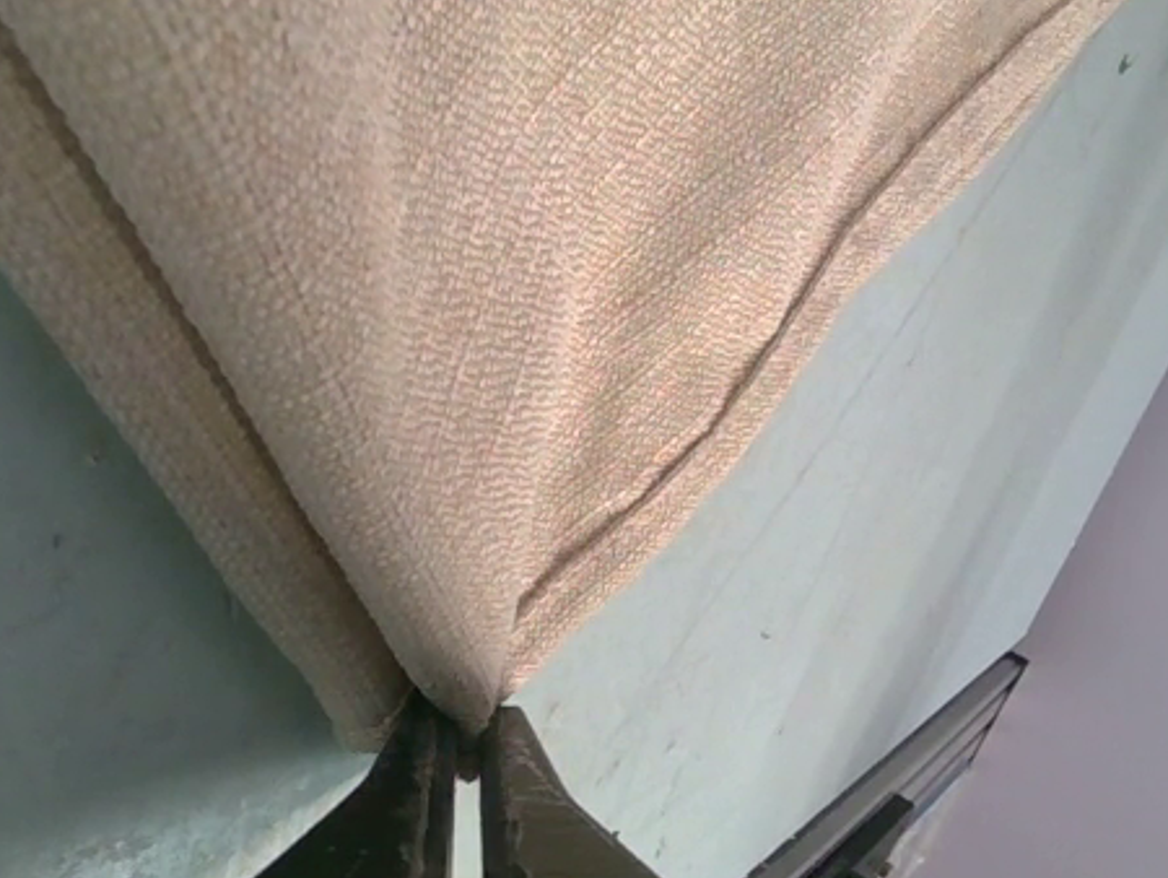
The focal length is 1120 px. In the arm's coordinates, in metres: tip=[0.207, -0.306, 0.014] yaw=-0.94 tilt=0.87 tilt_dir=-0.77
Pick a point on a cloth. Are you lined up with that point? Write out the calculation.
Cloth: pixel (437, 227)
Where the gripper would land, going straight down: (434, 701)
Error right in the image: about -0.004 m
Error up in the image: about 0.071 m
Image right, in the arm's axes = (cos(yaw), sin(yaw)) = (cos(-0.94), sin(-0.94)) = (0.590, -0.808)
Image up, in the arm's axes = (-sin(yaw), cos(yaw)) = (0.808, 0.590)
Move = error right * image right + error up * image up = -0.004 * (0.590, -0.808) + 0.071 * (0.808, 0.590) = (0.055, 0.045) m
New position = tip + move = (0.207, -0.306) + (0.055, 0.045) = (0.262, -0.261) m
Length of the move = sqrt(0.055^2 + 0.045^2) = 0.071 m
Lined up (within 0.02 m)? 0.071 >= 0.02, so no
